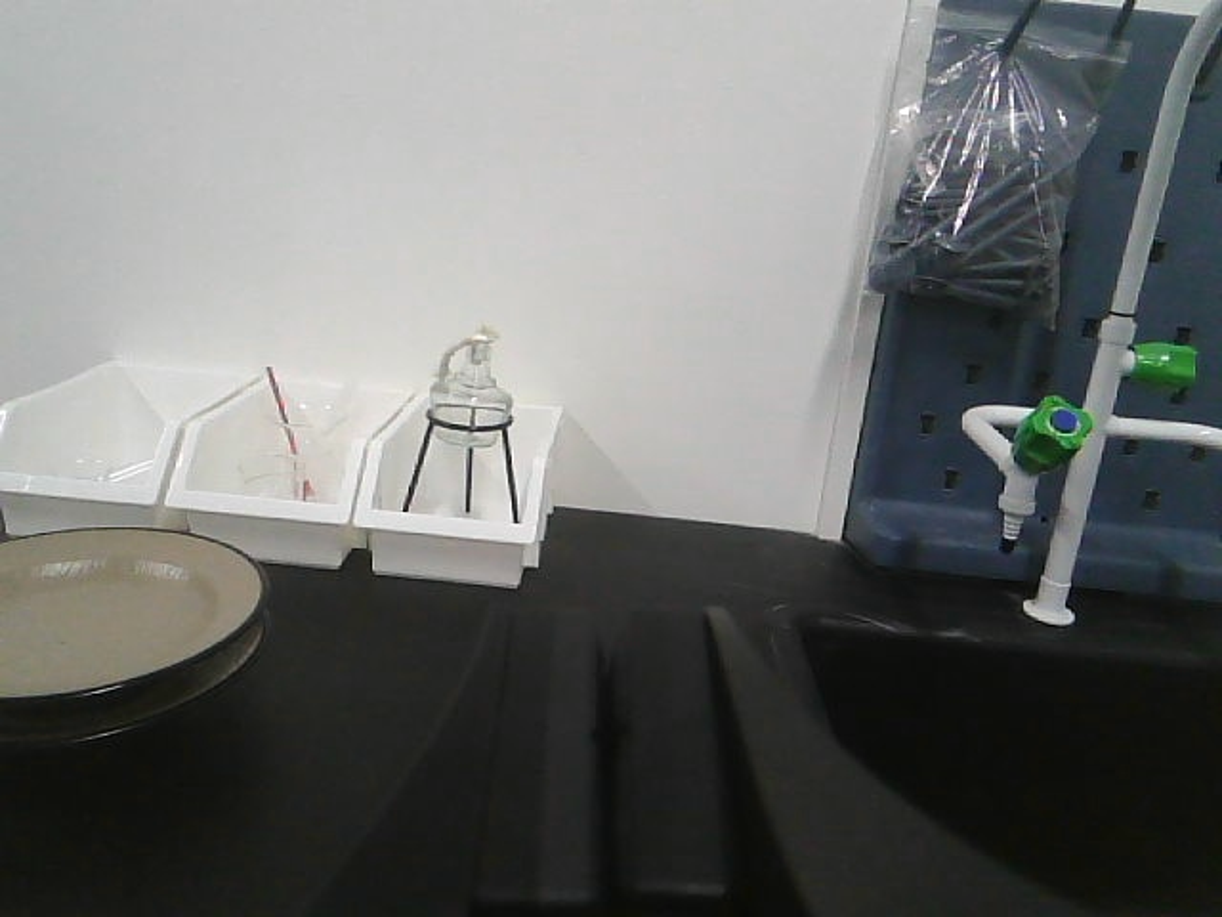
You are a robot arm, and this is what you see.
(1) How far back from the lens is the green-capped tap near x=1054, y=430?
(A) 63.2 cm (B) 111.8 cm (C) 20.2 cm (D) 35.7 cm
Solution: A
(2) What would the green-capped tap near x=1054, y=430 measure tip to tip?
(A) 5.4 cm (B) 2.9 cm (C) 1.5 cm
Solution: A
